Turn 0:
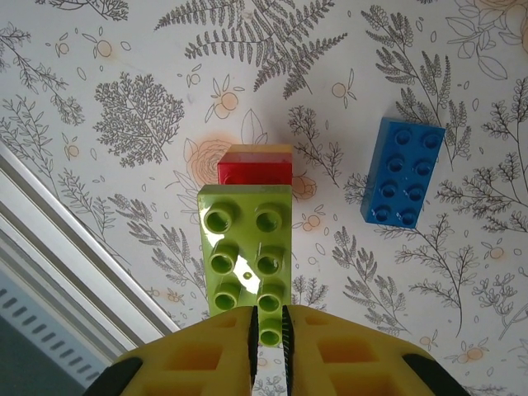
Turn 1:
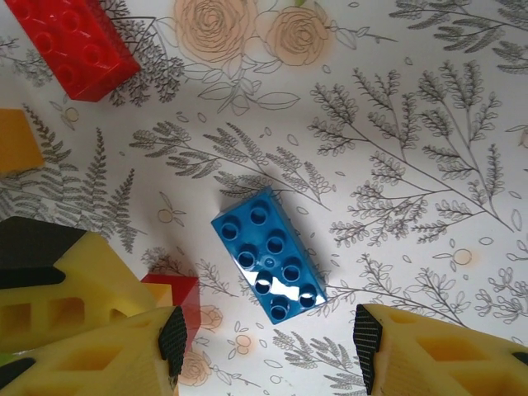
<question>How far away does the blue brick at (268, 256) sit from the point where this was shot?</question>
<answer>157mm</answer>
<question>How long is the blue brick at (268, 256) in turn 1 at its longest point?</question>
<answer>63mm</answer>
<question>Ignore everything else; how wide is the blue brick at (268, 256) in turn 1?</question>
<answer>33mm</answer>
